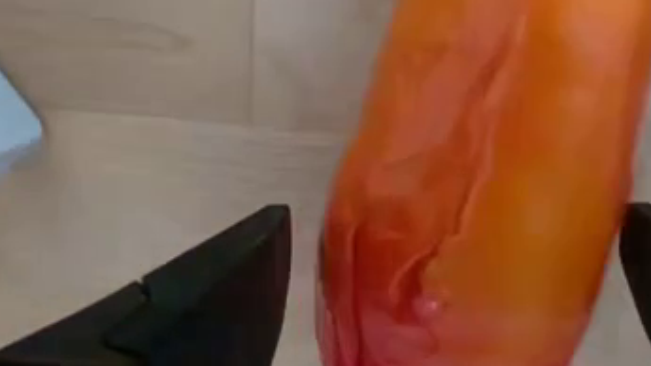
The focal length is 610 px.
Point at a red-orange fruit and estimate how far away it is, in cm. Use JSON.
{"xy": [497, 140], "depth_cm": 9.4}
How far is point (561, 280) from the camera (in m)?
0.097
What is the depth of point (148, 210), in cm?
15.2
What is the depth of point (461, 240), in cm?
9.5
